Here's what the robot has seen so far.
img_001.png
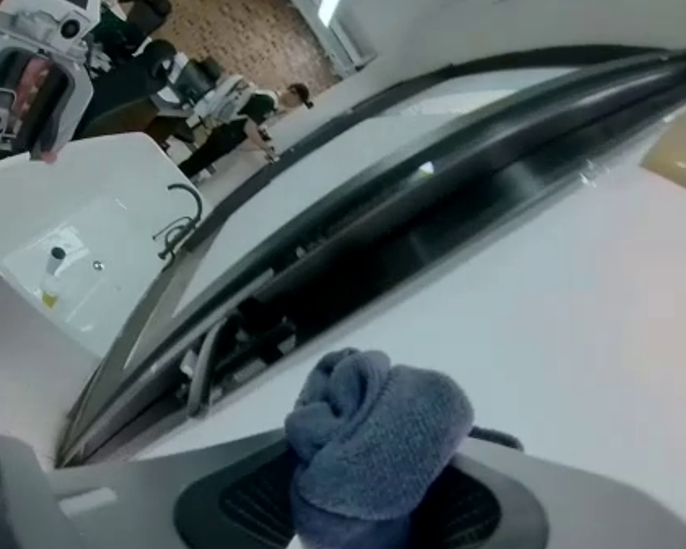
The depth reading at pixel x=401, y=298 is 0.212 m.
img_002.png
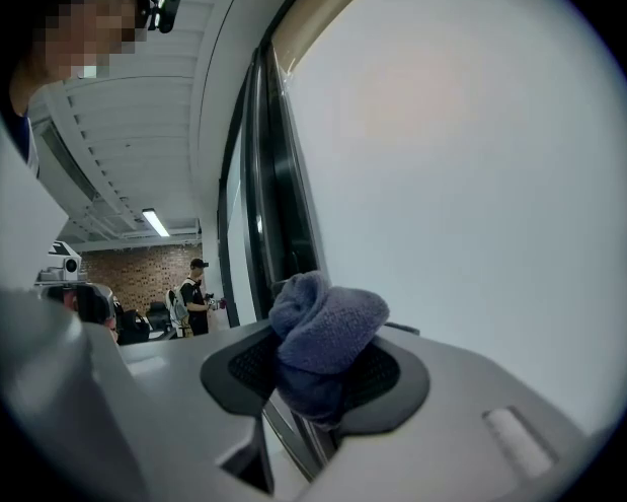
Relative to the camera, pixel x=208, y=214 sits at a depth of 2.466 m.
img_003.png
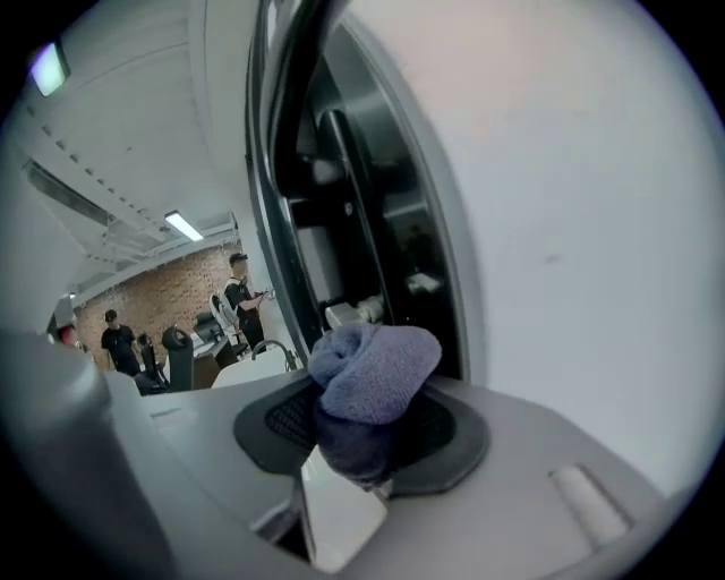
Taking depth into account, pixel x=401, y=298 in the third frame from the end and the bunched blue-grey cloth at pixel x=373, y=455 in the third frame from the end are 0.161 m apart.
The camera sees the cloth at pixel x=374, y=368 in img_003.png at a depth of 0.070 m.
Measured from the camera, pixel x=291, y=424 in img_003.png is 0.065 m away.
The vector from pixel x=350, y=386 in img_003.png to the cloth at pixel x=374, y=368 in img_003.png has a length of 0.014 m.
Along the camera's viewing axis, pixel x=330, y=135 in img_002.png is 0.179 m out.
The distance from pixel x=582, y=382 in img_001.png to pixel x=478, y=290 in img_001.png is 0.101 m.
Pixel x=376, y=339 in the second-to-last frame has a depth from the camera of 0.072 m.
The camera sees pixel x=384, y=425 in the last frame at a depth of 0.068 m.
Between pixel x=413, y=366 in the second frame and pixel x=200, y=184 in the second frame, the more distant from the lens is pixel x=200, y=184 in the second frame.
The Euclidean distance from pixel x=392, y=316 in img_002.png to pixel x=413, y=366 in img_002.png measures 0.094 m.
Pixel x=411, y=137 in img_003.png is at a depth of 0.059 m.
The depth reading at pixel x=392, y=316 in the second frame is 0.133 m.
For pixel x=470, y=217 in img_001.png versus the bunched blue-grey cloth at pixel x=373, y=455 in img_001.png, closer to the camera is the bunched blue-grey cloth at pixel x=373, y=455 in img_001.png.
